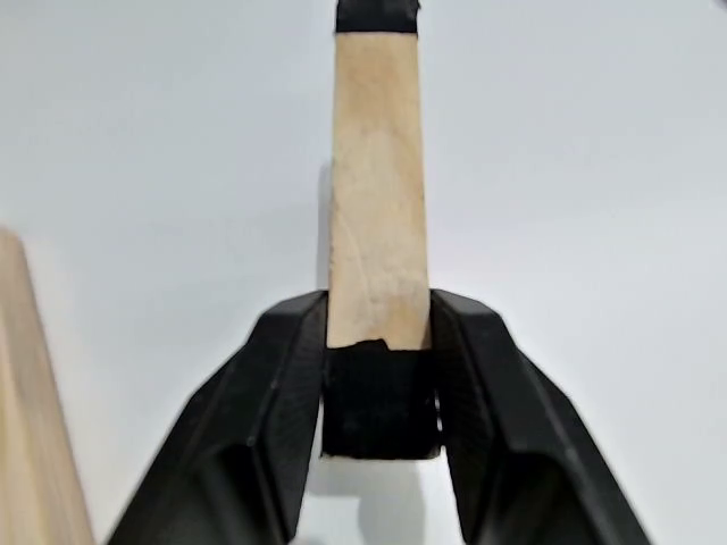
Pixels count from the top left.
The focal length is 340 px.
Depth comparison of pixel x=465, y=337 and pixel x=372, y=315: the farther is pixel x=372, y=315.
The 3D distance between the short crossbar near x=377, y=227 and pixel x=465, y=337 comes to four centimetres.
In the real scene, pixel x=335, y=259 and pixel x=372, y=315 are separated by two centimetres, point to point.
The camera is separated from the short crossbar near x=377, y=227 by ten centimetres.
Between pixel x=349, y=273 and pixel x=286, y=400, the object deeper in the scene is pixel x=349, y=273.
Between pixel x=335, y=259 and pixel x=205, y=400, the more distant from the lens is pixel x=335, y=259.
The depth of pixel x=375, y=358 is nine centimetres.
